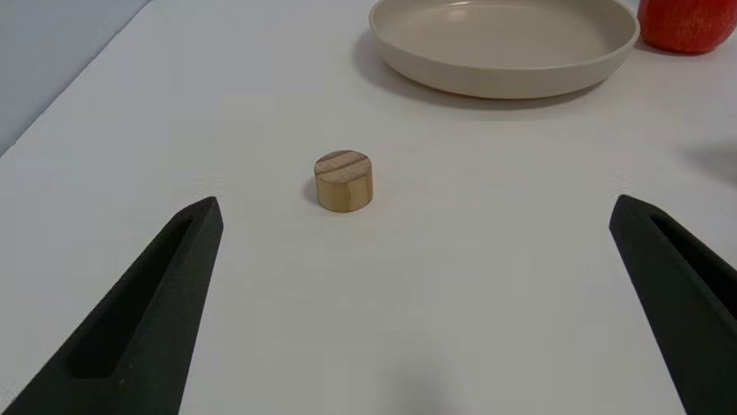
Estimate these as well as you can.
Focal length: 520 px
distance camera to the spot at (628, 121): 342 mm.
camera range to the spot at (125, 62): 461 mm.
further back: the spot at (723, 92) or the spot at (312, 357): The spot at (723, 92).
the spot at (75, 182) z-depth: 319 mm.
sensor-to-spot at (570, 112) distance: 354 mm.
Euclidean the spot at (127, 73)–the spot at (628, 121): 390 mm.
the spot at (127, 73) camera distance: 442 mm.
